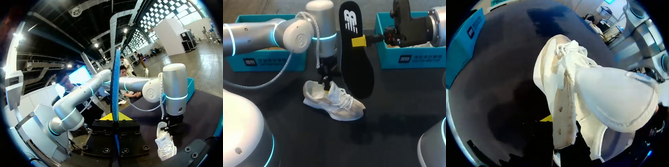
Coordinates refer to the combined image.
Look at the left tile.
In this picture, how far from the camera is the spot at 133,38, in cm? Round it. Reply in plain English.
Measured from the camera, the spot at 133,38 is 688 centimetres away.
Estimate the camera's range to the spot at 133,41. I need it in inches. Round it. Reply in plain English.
From the lens, the spot at 133,41 is about 278 inches away.
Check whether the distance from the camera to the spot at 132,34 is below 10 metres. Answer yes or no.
Yes.
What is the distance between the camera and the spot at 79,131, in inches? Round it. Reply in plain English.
In camera coordinates, the spot at 79,131 has a depth of 85 inches.
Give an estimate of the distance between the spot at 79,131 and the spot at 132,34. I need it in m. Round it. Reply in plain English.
Taking depth into account, the spot at 79,131 and the spot at 132,34 are 9.32 metres apart.
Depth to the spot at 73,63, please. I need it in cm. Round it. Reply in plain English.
The range from the camera to the spot at 73,63 is 601 centimetres.
